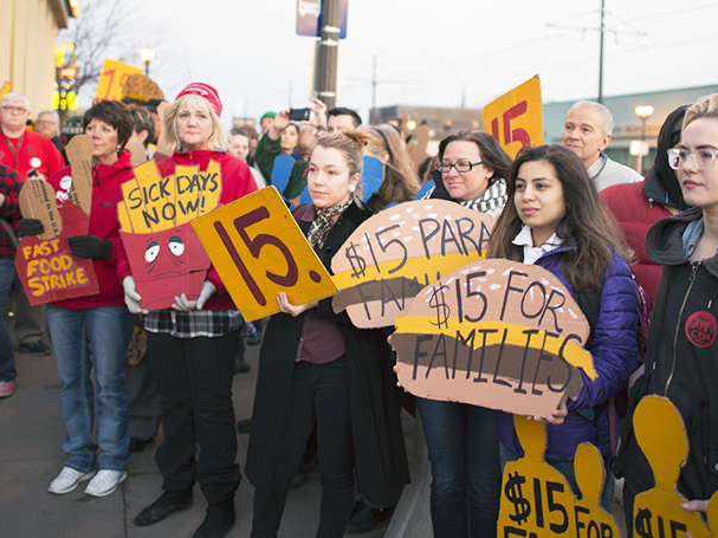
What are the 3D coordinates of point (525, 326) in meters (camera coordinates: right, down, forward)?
(0.54, 0.19, 2.12)

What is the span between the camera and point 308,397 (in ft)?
9.12

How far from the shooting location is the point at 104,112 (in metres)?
3.59

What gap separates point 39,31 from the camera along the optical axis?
18958 millimetres

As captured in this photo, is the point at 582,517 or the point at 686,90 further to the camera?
the point at 686,90

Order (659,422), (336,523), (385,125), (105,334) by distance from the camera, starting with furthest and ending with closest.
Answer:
(385,125), (105,334), (336,523), (659,422)

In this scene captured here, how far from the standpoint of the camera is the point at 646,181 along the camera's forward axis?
282 cm

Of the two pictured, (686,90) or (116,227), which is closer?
(116,227)

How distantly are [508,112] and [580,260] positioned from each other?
1933 mm

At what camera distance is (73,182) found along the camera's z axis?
137 inches

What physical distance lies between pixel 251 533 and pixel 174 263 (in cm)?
126

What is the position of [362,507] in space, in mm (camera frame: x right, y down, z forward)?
(18, 1234, 3390)

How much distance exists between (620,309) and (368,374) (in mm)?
1061

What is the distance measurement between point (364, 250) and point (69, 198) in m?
1.88

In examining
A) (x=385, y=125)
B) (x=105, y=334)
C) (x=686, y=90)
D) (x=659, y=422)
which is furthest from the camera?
(x=686, y=90)

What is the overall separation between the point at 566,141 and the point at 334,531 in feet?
7.65

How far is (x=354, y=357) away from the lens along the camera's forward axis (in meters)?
2.74

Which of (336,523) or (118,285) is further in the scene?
(118,285)

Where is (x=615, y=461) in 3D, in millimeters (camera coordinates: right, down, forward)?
(818, 615, 2107)

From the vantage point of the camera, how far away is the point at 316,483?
384cm

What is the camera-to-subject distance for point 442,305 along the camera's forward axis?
88.4 inches

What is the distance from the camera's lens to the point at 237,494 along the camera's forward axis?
3.63 metres

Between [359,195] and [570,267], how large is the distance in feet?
3.77
